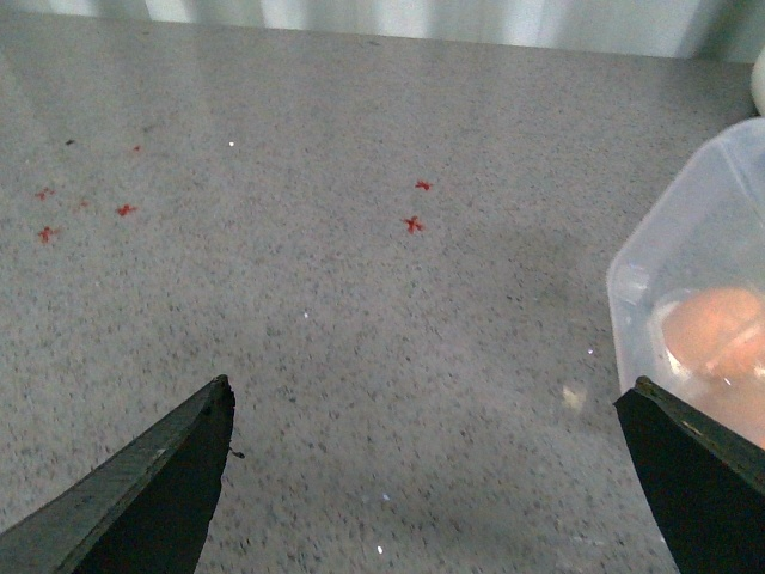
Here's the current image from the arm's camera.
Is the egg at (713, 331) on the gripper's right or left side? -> right
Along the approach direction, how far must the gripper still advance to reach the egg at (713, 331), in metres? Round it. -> 0.09 metres
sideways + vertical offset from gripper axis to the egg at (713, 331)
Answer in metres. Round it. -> right 0.13 metres / down 0.05 metres
